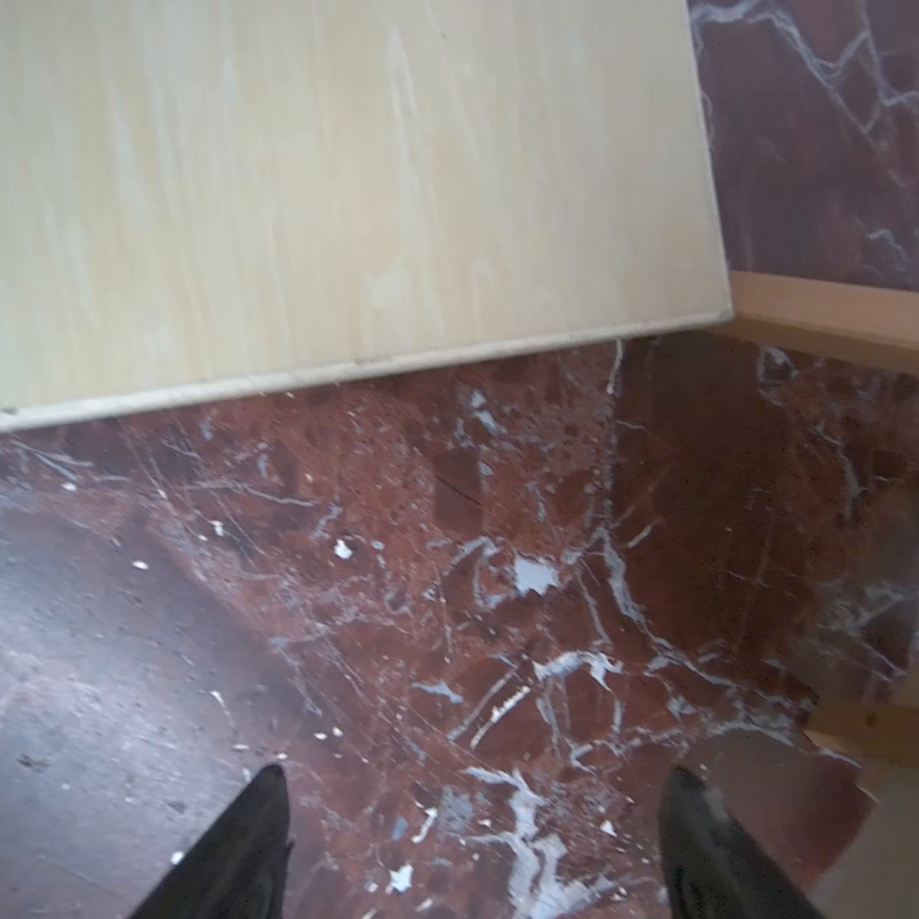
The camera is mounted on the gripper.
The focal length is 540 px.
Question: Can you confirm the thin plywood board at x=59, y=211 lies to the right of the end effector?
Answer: no

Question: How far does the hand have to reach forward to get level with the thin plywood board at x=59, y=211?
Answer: About 2.9 inches along the axis.

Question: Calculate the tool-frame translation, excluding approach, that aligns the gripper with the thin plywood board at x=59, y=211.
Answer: Move the gripper 3.8 inches to the left and 3.3 inches up.

